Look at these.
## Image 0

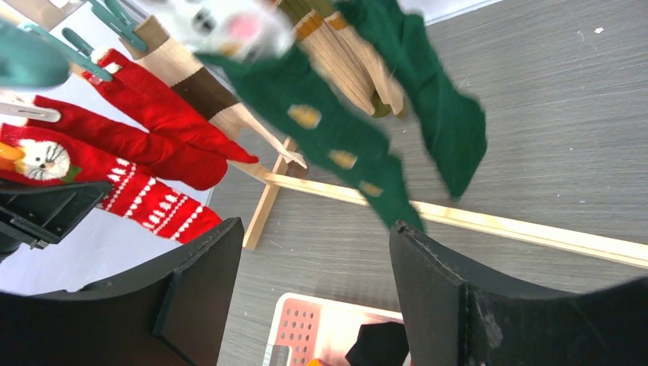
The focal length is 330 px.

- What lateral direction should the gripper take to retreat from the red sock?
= right
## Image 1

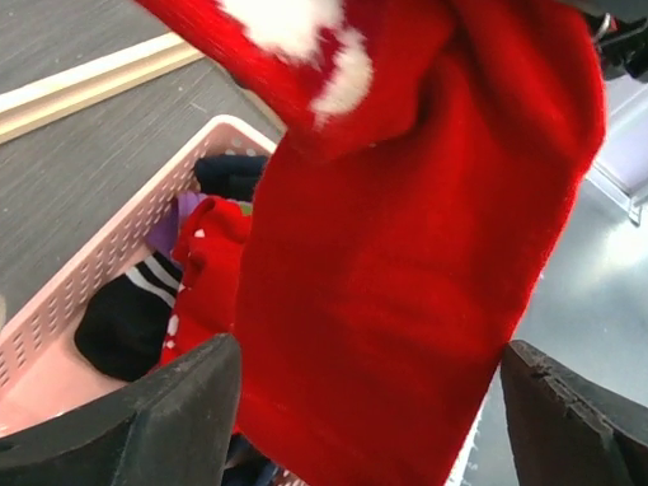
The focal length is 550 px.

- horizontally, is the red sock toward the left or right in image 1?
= right
